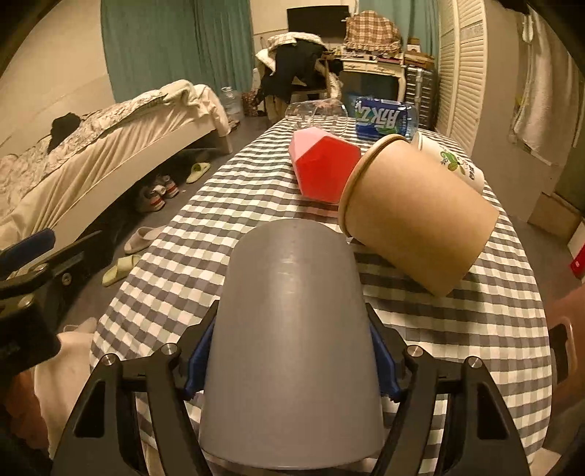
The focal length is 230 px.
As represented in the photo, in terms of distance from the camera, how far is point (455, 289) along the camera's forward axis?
0.136 m

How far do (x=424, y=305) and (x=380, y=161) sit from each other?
9.9cm

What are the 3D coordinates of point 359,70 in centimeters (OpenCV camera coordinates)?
(62.7, -163.9, 157.4)

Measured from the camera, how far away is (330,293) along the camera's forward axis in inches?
3.18

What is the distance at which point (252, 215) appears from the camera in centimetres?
21.0

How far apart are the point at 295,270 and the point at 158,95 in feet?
4.320

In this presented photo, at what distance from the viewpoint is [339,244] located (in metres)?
0.101

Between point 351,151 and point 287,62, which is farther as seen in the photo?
point 287,62

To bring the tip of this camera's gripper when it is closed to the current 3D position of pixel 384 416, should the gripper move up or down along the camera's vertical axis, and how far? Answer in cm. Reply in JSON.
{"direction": "down", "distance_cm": 5.5}

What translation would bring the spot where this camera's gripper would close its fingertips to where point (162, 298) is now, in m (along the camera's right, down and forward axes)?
(-0.102, 0.004, 0.022)

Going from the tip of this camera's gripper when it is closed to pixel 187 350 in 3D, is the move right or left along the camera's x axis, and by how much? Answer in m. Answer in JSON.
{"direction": "left", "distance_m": 0.041}

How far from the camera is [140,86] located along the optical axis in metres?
1.727

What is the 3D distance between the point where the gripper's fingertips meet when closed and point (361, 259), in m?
0.068

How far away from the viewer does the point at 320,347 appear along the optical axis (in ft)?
0.216

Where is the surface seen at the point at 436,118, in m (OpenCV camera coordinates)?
(1.456, -1.291, 1.679)

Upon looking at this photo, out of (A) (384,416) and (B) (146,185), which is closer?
(A) (384,416)

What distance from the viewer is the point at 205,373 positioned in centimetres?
7.3

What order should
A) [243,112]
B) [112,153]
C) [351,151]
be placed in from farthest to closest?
1. [243,112]
2. [112,153]
3. [351,151]

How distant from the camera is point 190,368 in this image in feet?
0.214

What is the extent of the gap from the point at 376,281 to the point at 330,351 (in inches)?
3.83

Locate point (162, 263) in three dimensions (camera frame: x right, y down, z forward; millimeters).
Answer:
(-116, 16, 176)

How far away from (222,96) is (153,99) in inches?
64.40

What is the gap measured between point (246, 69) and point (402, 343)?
11.289ft

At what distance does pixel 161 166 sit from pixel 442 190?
66.38 inches

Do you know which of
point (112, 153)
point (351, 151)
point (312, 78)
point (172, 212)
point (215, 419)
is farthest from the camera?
point (312, 78)

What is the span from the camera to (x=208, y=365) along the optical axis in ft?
0.234
